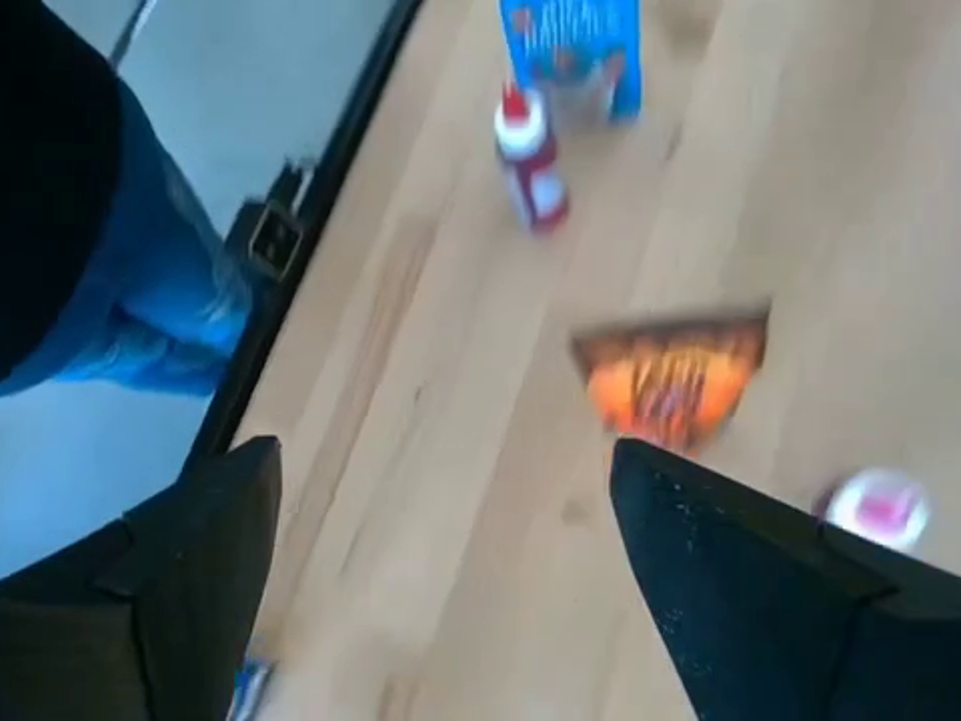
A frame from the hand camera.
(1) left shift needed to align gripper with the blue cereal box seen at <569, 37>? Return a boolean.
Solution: false
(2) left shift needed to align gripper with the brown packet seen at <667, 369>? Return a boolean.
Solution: false
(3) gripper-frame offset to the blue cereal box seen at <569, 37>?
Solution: You'd move 9.5 cm right, 9.8 cm up and 33.1 cm forward.
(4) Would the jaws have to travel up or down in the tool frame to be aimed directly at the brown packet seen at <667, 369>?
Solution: For pointing at the brown packet seen at <667, 369>, the required vertical shift in gripper coordinates is down.
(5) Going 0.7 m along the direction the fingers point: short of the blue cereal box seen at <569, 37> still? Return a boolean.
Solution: false
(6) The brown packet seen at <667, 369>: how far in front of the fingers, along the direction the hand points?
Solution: About 17.4 cm along the axis.
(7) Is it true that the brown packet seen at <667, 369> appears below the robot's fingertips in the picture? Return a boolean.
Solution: False.
